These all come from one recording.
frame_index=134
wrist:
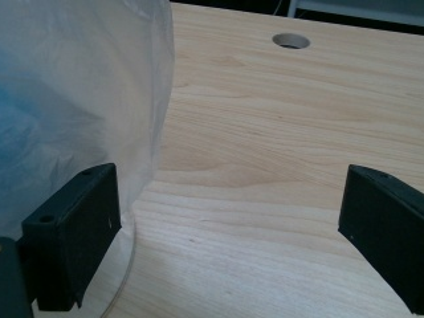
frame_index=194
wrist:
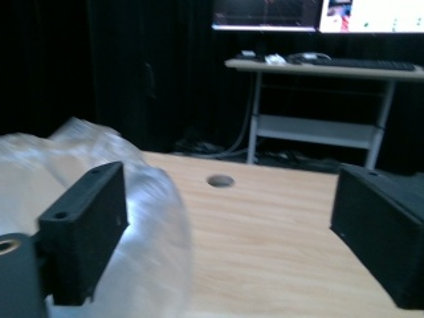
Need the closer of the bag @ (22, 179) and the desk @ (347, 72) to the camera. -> bag
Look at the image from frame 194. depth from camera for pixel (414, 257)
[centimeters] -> 6.7
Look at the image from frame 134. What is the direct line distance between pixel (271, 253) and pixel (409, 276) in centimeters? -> 10.5
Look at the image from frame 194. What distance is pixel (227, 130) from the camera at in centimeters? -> 221.9
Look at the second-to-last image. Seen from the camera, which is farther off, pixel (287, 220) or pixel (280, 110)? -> pixel (280, 110)
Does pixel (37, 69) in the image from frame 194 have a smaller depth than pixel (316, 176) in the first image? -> No
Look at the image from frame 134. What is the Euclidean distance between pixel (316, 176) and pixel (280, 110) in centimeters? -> 8.3
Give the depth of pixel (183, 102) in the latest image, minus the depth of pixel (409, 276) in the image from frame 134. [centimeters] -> 216.6
